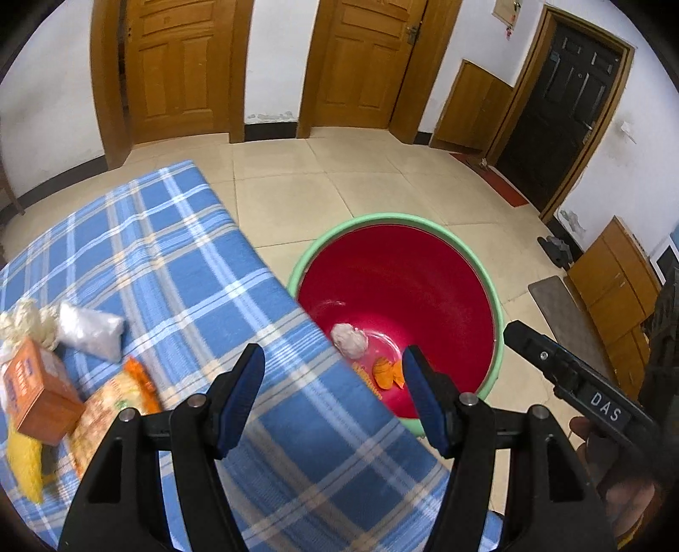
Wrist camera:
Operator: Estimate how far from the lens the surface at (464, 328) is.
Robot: 12 in
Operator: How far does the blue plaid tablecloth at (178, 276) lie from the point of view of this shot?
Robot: 7 in
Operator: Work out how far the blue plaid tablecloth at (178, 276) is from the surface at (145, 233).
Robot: 3 in
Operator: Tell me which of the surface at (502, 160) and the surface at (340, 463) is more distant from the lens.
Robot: the surface at (502, 160)
